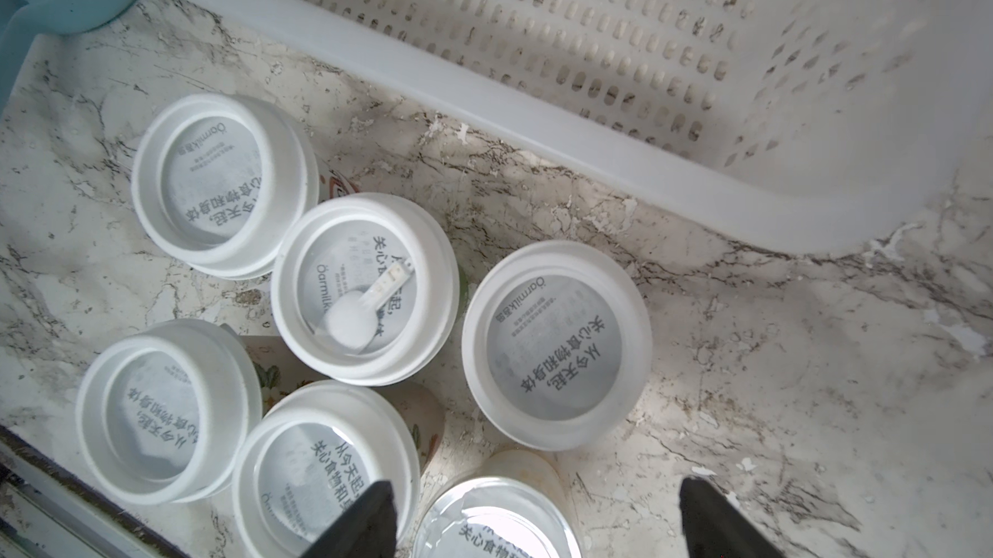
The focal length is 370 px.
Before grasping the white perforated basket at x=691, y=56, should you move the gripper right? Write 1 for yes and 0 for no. 1
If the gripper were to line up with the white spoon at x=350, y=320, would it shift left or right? Left.
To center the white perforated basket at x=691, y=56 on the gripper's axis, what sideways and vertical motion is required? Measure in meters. Right: 0.084 m, up: 0.104 m.
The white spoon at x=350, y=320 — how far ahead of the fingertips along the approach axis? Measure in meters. 0.061 m.
